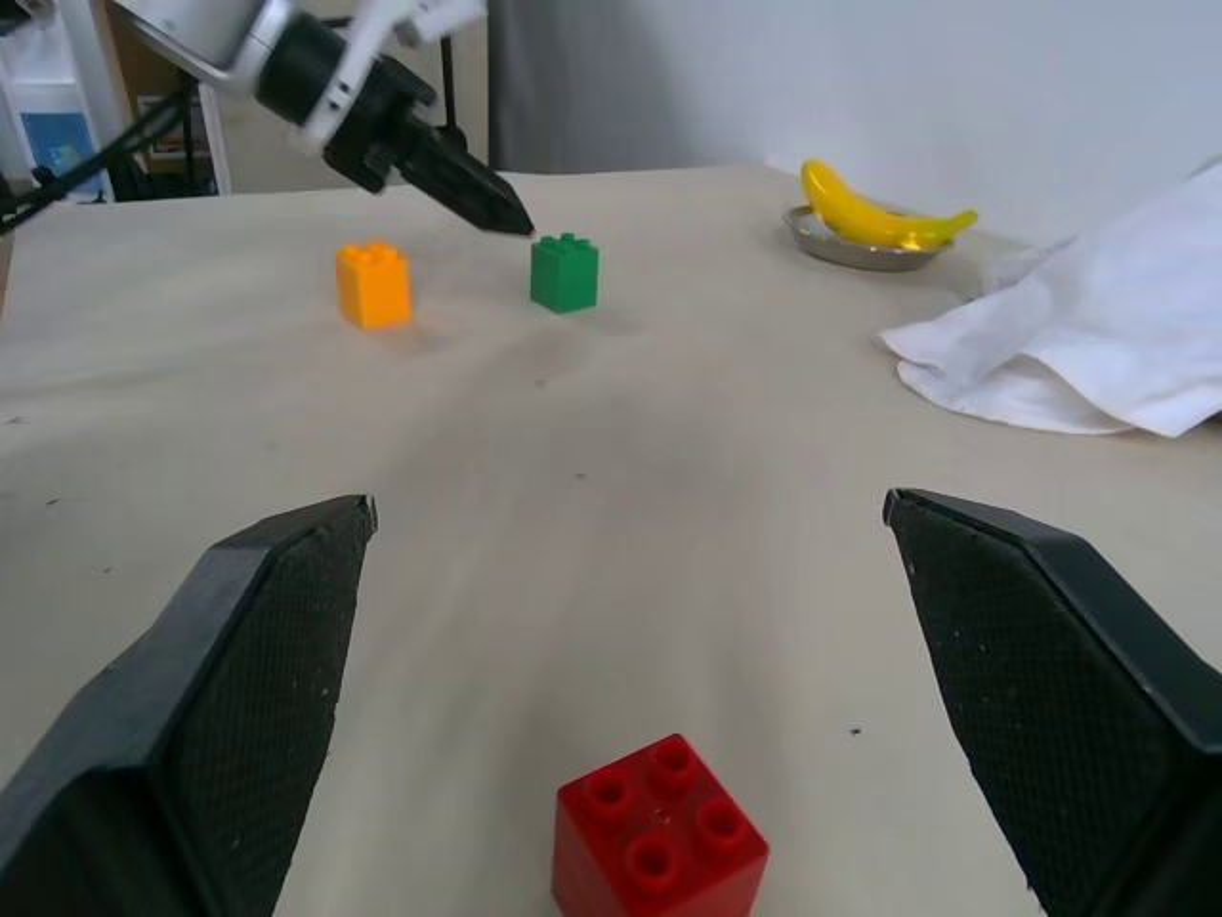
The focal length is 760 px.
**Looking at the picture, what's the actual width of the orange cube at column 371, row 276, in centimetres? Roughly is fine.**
4 centimetres

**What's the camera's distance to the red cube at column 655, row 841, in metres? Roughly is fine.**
0.14 metres

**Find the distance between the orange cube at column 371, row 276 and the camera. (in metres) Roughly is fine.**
0.42 metres

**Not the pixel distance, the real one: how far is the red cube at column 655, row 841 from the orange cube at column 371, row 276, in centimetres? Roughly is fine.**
36 centimetres

